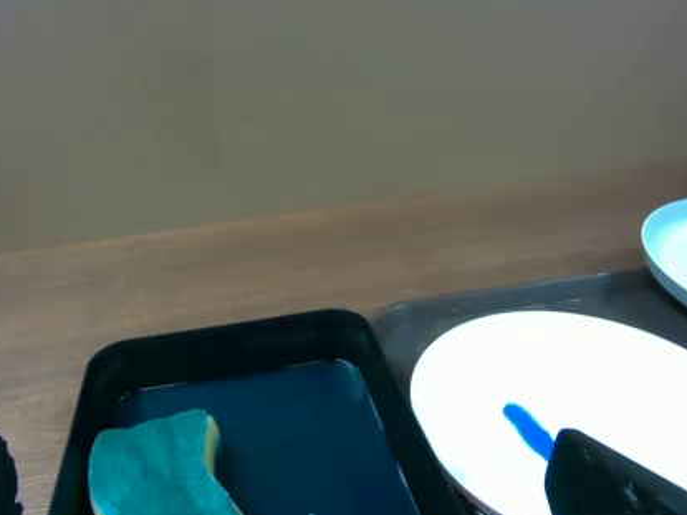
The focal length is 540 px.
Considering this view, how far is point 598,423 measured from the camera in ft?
1.076

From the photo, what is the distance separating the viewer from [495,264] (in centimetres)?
50.7

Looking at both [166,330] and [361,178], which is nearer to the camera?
[166,330]

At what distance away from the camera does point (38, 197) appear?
1.750ft

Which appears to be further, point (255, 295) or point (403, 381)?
point (255, 295)

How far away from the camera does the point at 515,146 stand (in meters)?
0.654

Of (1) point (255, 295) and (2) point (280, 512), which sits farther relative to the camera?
(1) point (255, 295)

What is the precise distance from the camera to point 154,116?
20.80 inches

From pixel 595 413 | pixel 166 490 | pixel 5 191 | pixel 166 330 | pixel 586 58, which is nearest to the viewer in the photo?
pixel 166 490

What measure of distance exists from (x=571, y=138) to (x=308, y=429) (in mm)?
510

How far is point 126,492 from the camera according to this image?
0.814 ft

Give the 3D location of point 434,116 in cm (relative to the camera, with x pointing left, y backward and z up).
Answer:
(-9.8, -60.9, 15.4)

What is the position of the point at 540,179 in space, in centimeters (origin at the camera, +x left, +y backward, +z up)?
(-23.6, -68.4, 9.4)

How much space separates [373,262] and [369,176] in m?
0.144

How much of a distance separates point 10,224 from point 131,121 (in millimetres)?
174

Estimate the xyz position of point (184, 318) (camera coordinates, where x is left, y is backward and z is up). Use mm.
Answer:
(134, -438, -51)

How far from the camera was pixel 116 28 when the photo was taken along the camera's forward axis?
1.585 ft

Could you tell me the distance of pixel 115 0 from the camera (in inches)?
18.60

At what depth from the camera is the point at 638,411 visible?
1.098ft

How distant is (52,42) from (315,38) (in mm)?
250

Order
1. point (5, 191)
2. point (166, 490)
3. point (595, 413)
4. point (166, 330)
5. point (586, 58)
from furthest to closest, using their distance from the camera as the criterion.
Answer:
point (586, 58)
point (5, 191)
point (166, 330)
point (595, 413)
point (166, 490)

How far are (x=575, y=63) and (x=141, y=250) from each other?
51.5 cm

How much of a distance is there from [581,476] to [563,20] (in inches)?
24.16
